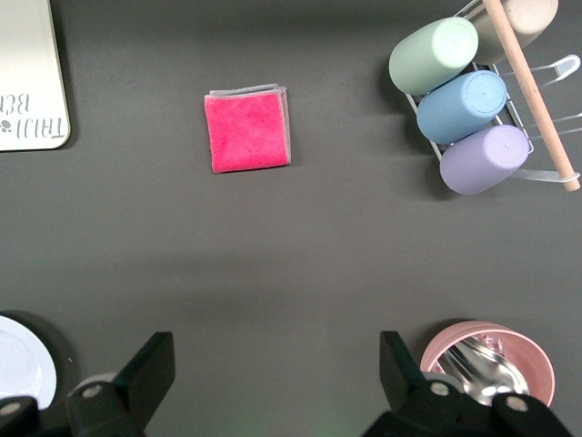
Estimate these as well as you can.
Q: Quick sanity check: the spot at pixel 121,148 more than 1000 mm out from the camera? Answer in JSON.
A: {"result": false}
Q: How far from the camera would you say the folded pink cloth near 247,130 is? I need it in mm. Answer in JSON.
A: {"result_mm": 534}
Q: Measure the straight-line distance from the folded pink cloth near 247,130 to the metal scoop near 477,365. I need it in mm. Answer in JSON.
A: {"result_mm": 525}
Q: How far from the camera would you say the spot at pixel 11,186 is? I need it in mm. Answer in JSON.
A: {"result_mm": 576}
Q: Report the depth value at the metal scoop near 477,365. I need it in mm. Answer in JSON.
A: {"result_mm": 567}
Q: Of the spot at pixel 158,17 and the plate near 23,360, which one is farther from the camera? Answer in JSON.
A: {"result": "plate near 23,360"}
